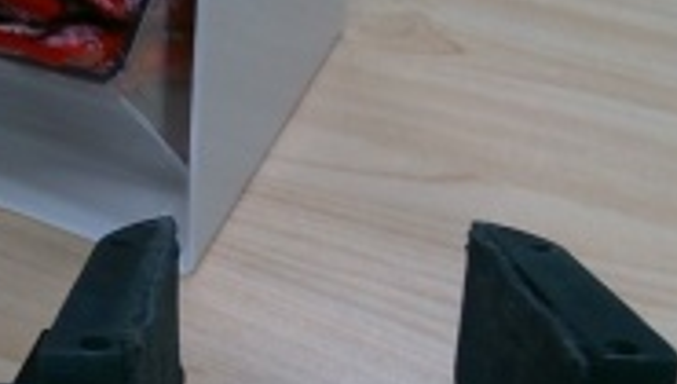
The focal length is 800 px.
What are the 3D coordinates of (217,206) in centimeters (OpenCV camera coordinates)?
(-3.4, 0.4, 22.2)

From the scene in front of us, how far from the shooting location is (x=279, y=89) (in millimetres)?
246

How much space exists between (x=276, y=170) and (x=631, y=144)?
0.377 ft

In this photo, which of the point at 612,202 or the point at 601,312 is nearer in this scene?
the point at 601,312

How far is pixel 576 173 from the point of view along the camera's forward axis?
0.257 metres

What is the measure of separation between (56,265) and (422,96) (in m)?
0.134

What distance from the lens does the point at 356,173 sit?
251 millimetres

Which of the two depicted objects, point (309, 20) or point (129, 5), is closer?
point (129, 5)

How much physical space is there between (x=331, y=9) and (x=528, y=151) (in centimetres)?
8.1

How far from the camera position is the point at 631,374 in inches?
2.96

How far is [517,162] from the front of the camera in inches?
10.19

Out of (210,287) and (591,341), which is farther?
(210,287)

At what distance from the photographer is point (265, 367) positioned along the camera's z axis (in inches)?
7.88

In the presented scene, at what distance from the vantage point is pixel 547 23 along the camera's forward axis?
312 millimetres

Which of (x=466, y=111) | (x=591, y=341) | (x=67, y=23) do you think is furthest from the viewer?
(x=466, y=111)

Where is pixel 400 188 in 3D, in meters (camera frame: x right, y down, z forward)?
(0.018, -0.001, 0.248)

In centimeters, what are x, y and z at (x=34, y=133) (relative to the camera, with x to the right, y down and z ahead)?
(-9.9, -1.9, 25.2)

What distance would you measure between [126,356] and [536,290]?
0.045 metres

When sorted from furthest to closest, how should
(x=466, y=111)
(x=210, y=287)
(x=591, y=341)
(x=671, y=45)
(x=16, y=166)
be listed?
(x=671, y=45)
(x=466, y=111)
(x=16, y=166)
(x=210, y=287)
(x=591, y=341)

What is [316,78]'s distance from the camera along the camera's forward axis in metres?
0.281

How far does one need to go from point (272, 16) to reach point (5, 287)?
0.345 feet

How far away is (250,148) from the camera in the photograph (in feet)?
0.773
